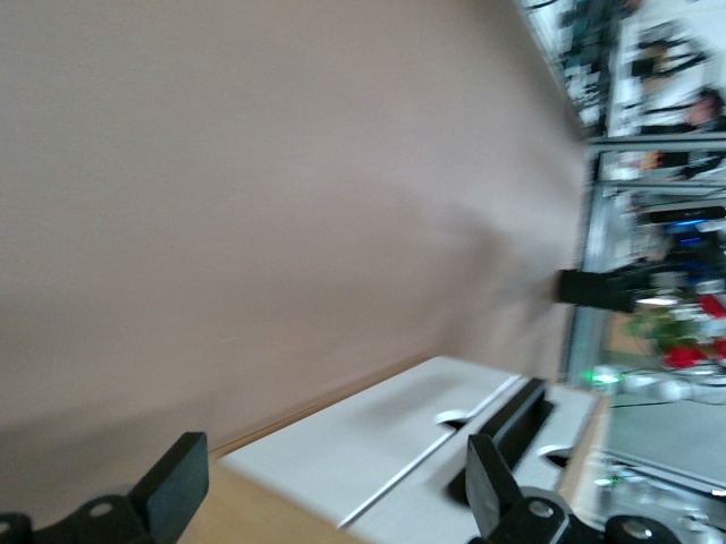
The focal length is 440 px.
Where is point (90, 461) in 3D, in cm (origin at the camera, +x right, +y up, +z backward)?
(-14.6, -9.8, -23.0)

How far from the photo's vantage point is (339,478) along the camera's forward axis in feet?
0.940

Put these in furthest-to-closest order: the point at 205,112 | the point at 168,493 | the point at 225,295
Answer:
the point at 225,295, the point at 205,112, the point at 168,493

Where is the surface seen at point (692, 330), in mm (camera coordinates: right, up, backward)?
(766, -126, -1023)

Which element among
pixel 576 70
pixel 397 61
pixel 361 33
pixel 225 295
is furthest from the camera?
pixel 576 70

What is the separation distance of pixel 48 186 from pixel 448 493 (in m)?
0.276

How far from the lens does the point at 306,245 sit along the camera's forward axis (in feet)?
1.142

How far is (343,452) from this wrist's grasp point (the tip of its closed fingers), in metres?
0.168

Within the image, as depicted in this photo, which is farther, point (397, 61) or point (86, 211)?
point (397, 61)

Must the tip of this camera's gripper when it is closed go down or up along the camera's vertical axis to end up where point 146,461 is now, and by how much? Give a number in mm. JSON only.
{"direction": "down", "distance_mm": 47}

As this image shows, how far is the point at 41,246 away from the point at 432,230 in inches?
15.99

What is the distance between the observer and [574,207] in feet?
4.287

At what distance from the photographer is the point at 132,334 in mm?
240

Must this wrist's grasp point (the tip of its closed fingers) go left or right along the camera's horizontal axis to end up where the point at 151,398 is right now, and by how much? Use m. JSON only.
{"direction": "left", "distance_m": 0.115}

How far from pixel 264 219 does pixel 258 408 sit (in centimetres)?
14.1

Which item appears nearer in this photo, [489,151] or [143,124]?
[143,124]

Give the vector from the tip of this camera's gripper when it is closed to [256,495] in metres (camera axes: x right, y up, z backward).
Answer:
(-0.056, -0.070, -0.100)

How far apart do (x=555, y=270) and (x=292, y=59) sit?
1.053m

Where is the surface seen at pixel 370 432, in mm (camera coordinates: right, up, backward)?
(3, -123, -348)

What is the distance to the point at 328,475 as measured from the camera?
28.9cm

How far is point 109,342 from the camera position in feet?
0.755

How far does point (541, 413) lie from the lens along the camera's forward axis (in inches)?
15.31

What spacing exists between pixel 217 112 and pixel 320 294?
16.4 cm

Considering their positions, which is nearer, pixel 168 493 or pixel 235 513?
pixel 168 493

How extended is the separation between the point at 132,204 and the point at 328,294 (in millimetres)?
183

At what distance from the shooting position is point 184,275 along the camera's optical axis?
262 mm

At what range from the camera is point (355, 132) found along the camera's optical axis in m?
0.380
